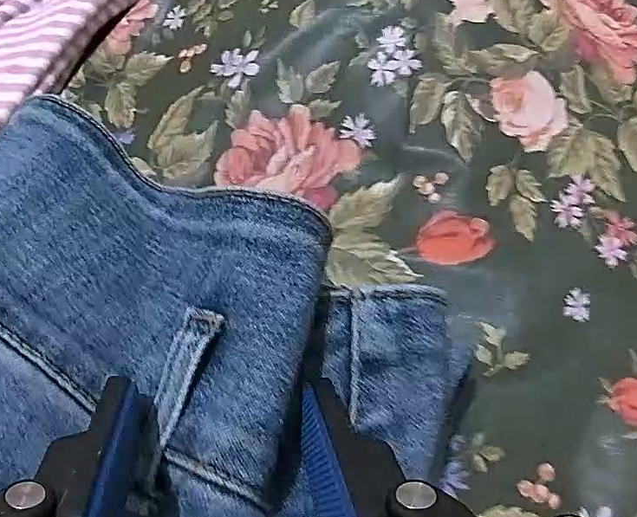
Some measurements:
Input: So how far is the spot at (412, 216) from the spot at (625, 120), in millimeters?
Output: 107 millimeters
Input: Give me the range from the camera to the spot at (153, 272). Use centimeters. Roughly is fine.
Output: 13 centimeters
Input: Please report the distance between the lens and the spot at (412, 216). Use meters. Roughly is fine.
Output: 0.19 meters
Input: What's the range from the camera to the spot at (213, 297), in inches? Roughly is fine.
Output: 5 inches
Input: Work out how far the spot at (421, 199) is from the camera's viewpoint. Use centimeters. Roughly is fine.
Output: 20 centimeters
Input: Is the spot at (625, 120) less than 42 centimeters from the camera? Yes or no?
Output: yes
